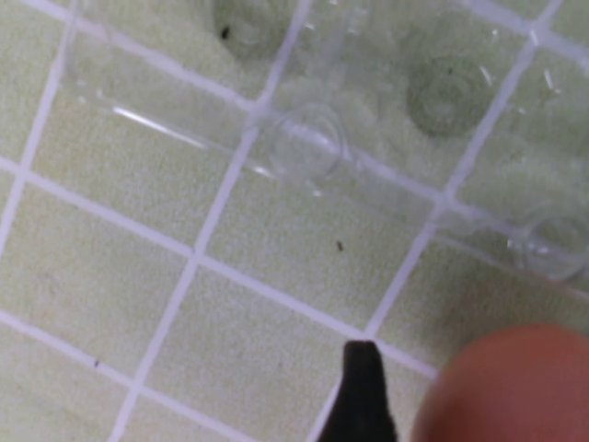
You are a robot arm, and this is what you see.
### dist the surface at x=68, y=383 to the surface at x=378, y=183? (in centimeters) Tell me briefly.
Best guess: 11.1 cm.

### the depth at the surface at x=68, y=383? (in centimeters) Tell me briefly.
Roughly 17.0 cm from the viewpoint.

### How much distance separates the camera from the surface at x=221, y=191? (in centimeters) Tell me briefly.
Somewhere near 15.0 cm.

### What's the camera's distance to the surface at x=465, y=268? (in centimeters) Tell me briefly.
14.8 cm, roughly.

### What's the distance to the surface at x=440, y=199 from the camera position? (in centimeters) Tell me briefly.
Around 14.4 cm.

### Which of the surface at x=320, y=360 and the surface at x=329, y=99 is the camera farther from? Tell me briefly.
The surface at x=320, y=360 lies farther out.

